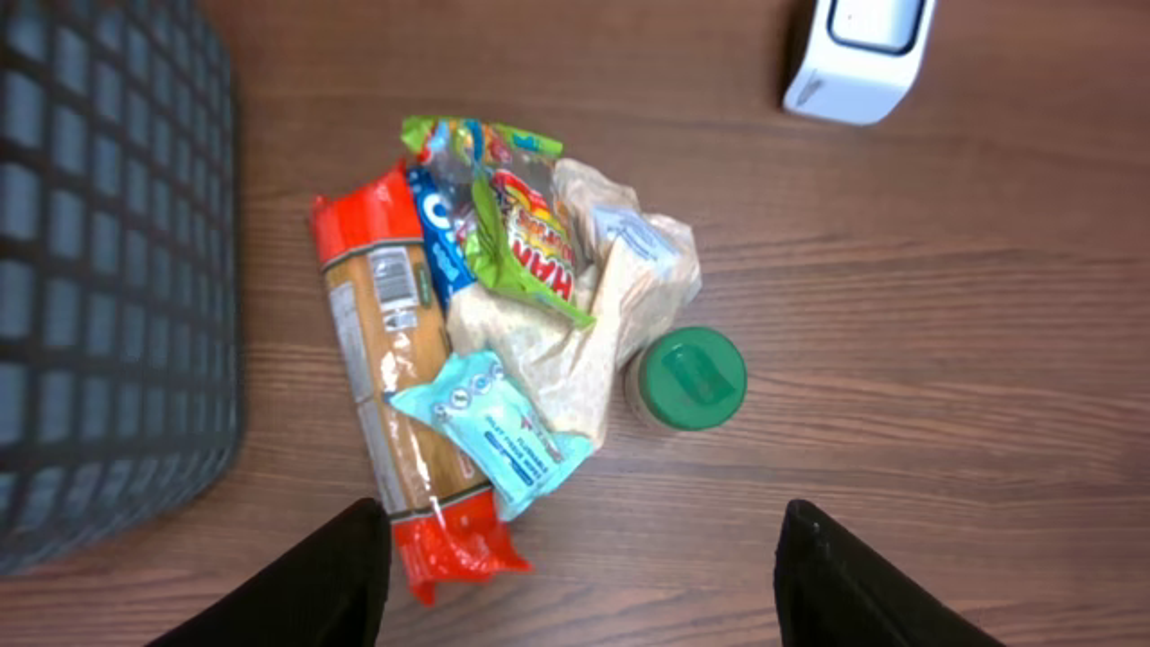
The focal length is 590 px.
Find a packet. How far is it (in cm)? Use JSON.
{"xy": [473, 405], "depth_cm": 37.0}
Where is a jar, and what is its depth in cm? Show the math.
Position in the image: (685, 380)
Endpoints: (685, 329), (685, 430)
Size in the image = 430 - 329 = 101 px
Real size ≈ 6.3 cm
Distance from the camera = focal length * real size / size in the image = 590 * 6.3 / 101 = 36.8 cm
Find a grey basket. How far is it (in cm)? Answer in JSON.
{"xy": [121, 403], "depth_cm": 25.8}
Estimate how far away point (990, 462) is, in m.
0.460
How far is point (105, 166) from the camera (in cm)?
25.8
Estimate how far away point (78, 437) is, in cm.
22.9
